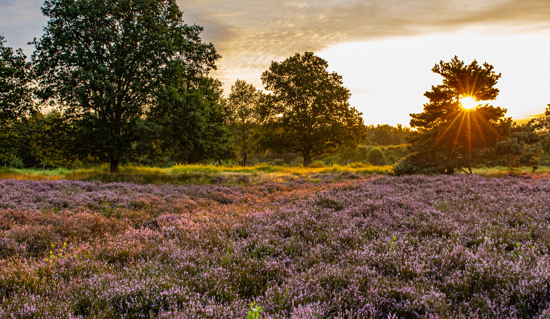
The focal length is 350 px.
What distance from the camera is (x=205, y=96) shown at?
27.5 meters

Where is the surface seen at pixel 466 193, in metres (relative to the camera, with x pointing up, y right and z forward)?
(-1.08, 5.84, 10.93)

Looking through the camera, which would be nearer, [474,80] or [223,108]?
[474,80]

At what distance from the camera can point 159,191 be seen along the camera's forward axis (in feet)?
42.0

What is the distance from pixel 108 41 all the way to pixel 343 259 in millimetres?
22628

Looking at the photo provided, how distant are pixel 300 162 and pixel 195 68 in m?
46.5

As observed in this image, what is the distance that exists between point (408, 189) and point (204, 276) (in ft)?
32.7

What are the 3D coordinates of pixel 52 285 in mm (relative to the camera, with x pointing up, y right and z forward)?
(-1430, -2527, 3844)

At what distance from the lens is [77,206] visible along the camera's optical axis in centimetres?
921

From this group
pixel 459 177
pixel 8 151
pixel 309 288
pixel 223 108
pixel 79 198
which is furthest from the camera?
pixel 223 108

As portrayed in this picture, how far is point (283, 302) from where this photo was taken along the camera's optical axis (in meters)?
3.57

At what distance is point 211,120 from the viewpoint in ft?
91.8

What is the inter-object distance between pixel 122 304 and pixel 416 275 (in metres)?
3.35

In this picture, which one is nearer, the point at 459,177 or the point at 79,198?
the point at 79,198

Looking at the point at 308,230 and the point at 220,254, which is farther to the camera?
the point at 308,230

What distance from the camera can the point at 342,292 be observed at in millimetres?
3717

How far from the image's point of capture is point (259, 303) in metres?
3.58

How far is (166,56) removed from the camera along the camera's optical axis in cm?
2302

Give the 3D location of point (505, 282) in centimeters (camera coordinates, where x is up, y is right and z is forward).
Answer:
(-136, 254, 386)

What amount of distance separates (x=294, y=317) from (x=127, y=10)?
955 inches

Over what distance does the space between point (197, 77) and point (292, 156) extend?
163 ft

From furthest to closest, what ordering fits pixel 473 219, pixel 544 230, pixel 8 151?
1. pixel 8 151
2. pixel 473 219
3. pixel 544 230

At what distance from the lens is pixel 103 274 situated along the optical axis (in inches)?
163
